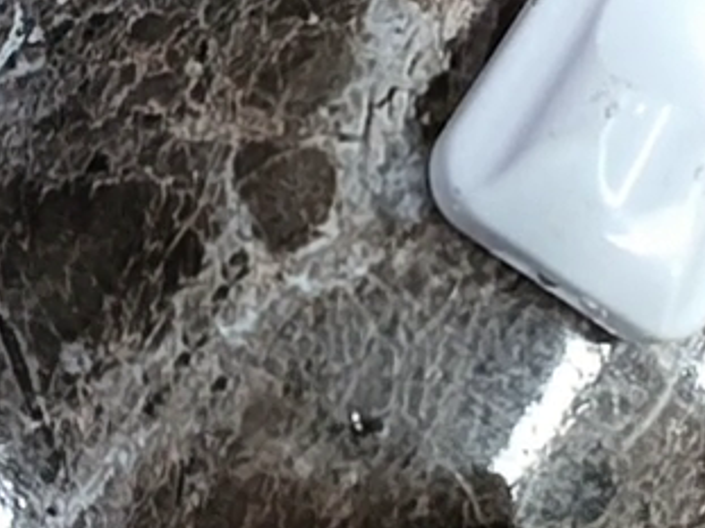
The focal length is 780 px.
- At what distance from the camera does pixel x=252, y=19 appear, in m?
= 0.119
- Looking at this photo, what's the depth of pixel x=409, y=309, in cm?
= 11.7
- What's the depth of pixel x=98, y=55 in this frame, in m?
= 0.115
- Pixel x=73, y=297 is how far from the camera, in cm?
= 11.2
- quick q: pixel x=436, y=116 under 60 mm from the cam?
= No.
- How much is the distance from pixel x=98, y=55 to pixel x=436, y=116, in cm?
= 5.5
